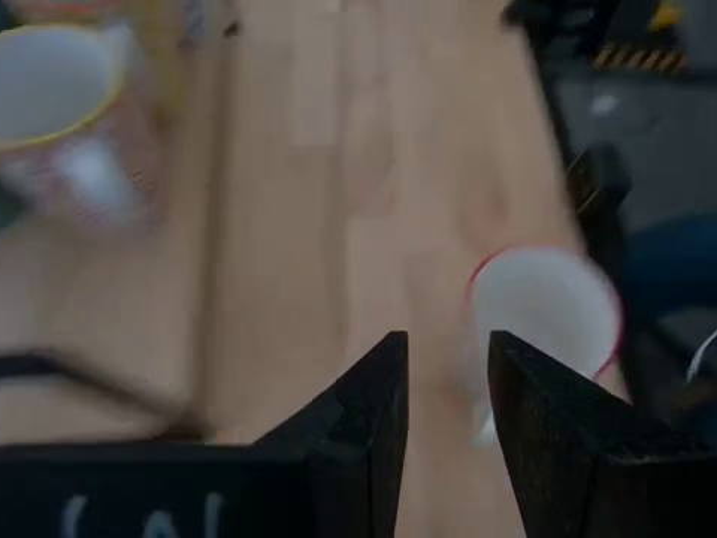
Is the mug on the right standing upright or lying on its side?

The mug on the right is standing upright.

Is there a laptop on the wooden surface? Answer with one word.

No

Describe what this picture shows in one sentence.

A blurry view past two dark gripper fingers shows a wooden tabletop with a white, red-rimmed mug on the right and a patterned, yellow-rimmed mug at the upper left.

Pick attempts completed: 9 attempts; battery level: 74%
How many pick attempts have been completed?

9 attempts

Estimate how far from the lens the red-rimmed mug at (542, 317) is. (in mm) A rough figure will do.

about 280mm

